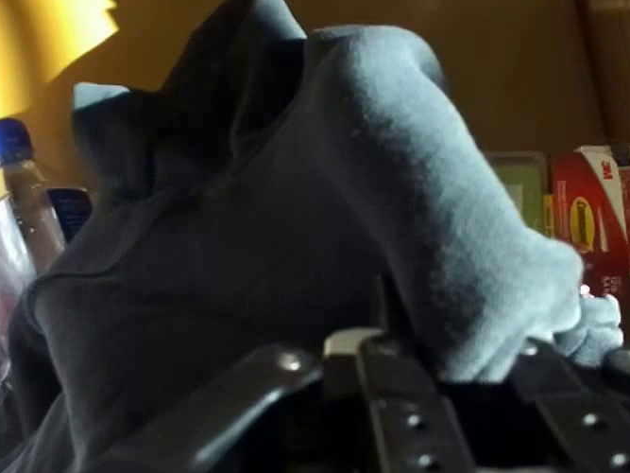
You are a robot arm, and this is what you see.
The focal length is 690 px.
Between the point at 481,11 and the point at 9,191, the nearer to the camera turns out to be the point at 9,191.
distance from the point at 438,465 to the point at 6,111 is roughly 512 mm
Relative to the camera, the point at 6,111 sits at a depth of 519 mm.
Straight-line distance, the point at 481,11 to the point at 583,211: 165 mm.
